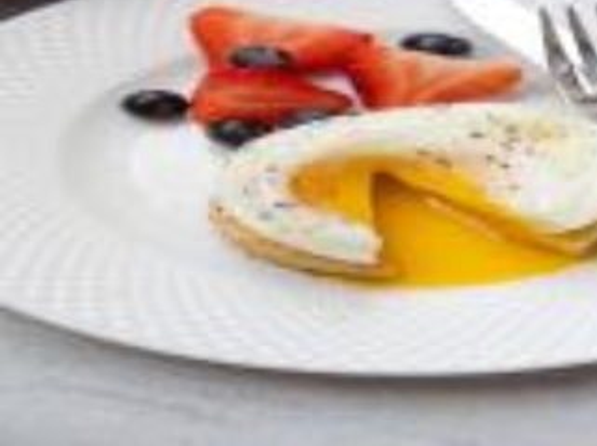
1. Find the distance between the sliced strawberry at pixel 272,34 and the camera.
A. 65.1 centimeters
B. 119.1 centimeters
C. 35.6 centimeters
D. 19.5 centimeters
A. 65.1 centimeters
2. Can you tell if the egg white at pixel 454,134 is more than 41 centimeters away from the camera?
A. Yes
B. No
A. Yes
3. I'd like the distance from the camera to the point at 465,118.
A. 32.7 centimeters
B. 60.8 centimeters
B. 60.8 centimeters
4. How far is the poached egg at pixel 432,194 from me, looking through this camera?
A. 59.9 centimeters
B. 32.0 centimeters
A. 59.9 centimeters
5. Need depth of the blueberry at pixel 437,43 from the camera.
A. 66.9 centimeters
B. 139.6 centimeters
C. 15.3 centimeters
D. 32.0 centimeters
A. 66.9 centimeters
